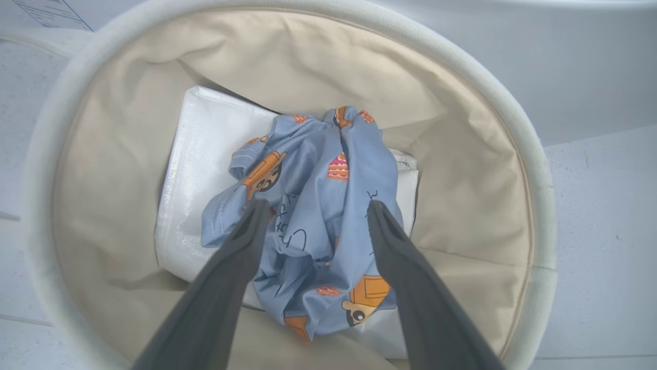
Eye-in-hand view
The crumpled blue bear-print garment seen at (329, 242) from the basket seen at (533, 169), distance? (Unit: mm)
Somewhere around 157 mm.

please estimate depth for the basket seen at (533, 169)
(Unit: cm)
Estimated at 17.6 cm.

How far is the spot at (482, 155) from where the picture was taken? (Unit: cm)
Estimated at 20.9 cm.

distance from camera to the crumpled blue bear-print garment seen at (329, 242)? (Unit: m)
Maybe 0.185 m.

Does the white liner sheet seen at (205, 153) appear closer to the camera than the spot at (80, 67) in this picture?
No.

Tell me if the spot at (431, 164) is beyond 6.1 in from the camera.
Yes.

